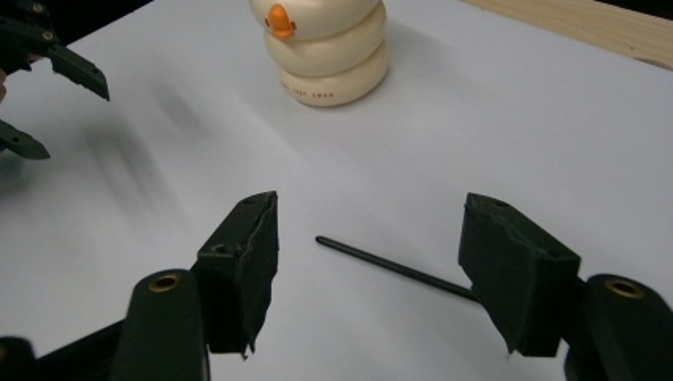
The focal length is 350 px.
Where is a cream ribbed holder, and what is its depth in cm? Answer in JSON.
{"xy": [323, 34], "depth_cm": 24.3}
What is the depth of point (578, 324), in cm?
6.6
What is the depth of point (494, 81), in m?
0.286
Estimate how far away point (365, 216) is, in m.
0.241
